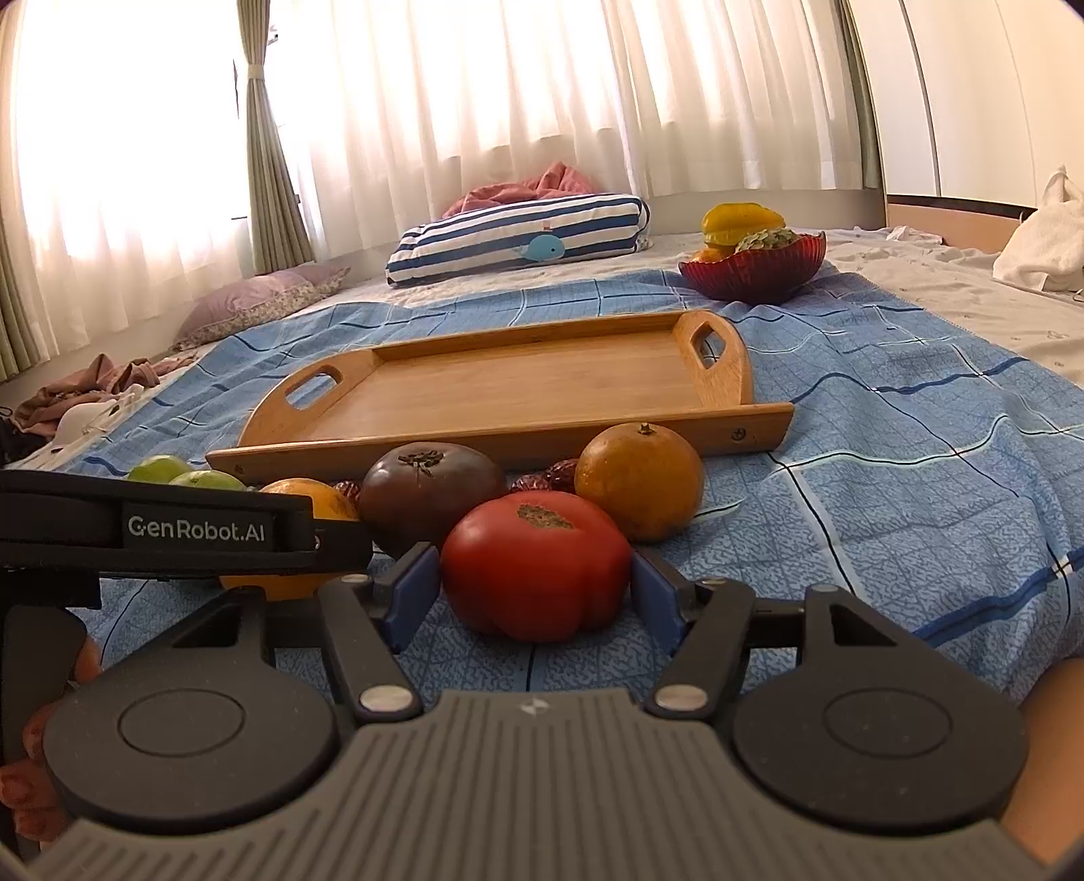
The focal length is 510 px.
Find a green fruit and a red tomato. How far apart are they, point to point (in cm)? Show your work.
Green fruit: pixel (156, 469), depth ≈ 22.7 cm
Red tomato: pixel (536, 564), depth ≈ 12.7 cm
Offset across the image ≈ 21.6 cm
Depth offset = 22.7 − 12.7 = 10.0 cm
Straight-line distance = √(offset across the image² + depth offset²) = √(21.6² + 10.0²) = 23.8 cm
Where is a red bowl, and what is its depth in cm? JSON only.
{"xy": [746, 276], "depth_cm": 56.5}
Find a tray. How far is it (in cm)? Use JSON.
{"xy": [525, 396], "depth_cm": 35.7}
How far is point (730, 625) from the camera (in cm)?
7.5
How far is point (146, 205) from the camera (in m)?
1.10
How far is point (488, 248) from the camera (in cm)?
123.0
